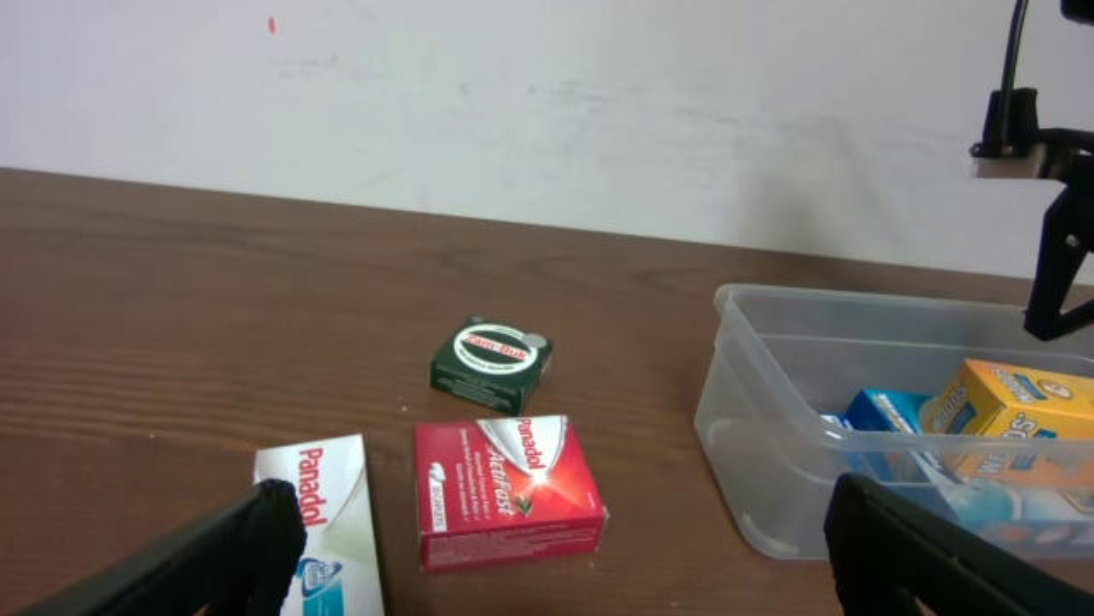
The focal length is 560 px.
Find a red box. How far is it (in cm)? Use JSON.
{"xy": [510, 507], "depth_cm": 26.1}
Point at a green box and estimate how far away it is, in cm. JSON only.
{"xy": [488, 367], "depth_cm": 35.7}
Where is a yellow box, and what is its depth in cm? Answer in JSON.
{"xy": [1000, 401], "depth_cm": 29.9}
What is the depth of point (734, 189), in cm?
61.1
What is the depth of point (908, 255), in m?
0.67
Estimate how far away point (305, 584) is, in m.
0.22
